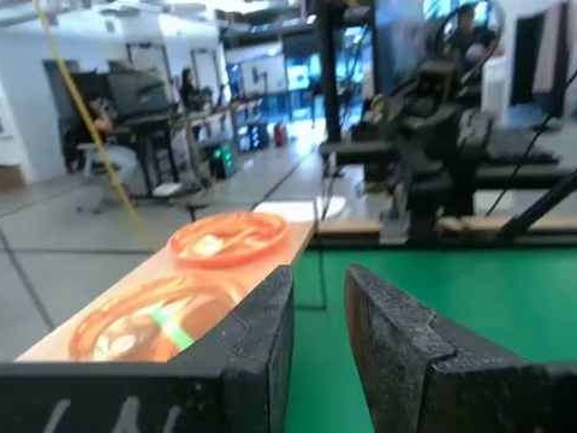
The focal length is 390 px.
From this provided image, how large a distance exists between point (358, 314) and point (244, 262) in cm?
37.0

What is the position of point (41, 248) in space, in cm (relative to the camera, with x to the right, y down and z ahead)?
(-226.5, 29.2, 352.0)

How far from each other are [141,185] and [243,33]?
99.52 inches

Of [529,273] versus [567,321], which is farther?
[529,273]

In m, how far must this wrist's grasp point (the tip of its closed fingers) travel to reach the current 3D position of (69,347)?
0.29

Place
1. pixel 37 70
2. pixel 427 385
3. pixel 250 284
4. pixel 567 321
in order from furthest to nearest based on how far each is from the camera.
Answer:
pixel 37 70, pixel 567 321, pixel 250 284, pixel 427 385

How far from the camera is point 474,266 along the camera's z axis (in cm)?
68.0

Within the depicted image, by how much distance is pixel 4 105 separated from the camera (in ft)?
16.63

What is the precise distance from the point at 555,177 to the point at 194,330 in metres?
0.96

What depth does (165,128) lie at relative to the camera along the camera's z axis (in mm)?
4370

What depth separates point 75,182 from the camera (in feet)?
17.21

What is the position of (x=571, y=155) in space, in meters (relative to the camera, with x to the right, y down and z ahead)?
(0.737, -0.158, 1.011)

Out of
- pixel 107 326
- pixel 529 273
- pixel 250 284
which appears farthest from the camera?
pixel 529 273

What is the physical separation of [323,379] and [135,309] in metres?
0.24

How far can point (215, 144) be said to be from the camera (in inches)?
188.67

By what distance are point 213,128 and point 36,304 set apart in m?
3.16

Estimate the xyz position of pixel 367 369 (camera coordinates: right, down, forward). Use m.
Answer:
(0.017, 0.034, 0.086)

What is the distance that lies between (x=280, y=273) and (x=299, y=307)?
0.54 m

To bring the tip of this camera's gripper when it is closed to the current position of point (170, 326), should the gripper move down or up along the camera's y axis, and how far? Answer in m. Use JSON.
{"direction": "down", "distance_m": 0.079}

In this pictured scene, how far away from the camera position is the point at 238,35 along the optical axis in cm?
529.7

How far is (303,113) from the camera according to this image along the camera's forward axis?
5.41m

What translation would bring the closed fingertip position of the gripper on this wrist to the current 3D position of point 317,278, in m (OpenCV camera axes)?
(0.044, 0.092, 0.597)

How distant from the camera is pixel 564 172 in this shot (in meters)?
0.93

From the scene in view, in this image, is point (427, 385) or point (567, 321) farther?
point (567, 321)

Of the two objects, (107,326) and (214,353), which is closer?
(214,353)

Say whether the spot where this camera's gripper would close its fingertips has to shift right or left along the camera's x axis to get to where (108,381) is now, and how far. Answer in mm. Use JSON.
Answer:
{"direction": "left", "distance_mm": 25}

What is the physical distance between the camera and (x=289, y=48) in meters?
5.24
